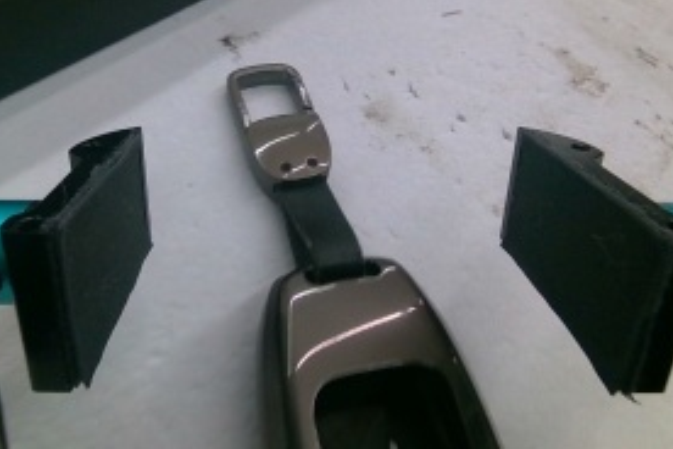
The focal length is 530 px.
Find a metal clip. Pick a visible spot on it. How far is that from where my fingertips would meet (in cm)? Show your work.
Where the fingertips would meet: at (328, 186), depth ≈ 11.2 cm
Metal clip: at (288, 142), depth ≈ 13.5 cm
Ahead = object depth - fingertip depth = 13.5 - 11.2 = 2.3 cm
Right of the fingertips ≈ -0.8 cm
Down from the fingertips ≈ -1.0 cm
Straight-line distance = √(ahead² + right² + down²) = √(2.3² + (-0.8)² + (-1.0)²) = 2.6 cm
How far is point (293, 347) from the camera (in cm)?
9.7
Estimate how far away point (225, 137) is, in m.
0.14
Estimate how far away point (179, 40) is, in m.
0.16
